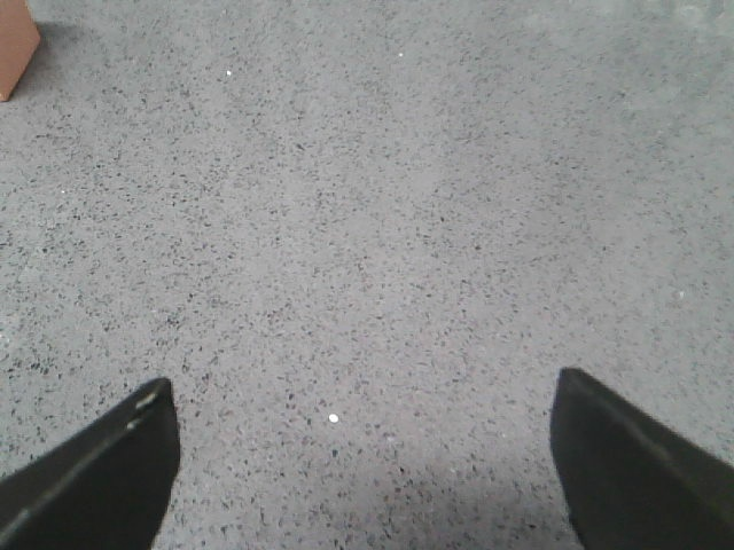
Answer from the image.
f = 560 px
the spot at pixel 638,158 to the spot at pixel 305,359 straight line (inches) = 9.9
lens-to-spot at pixel 149,283 distance (inches) = 11.6
nearest to cam (the spot at pixel 638,158|the spot at pixel 305,359) = spot at pixel 305,359
the spot at pixel 158,265 camera range (inches) = 11.8
camera-to-spot at pixel 377,233 distance (inches) = 12.6
farther-by the spot at pixel 627,171 vs the spot at pixel 429,502 (inches) = 4.4
3D distance between the spot at pixel 429,502 and the spot at pixel 377,233 (inches) = 5.6
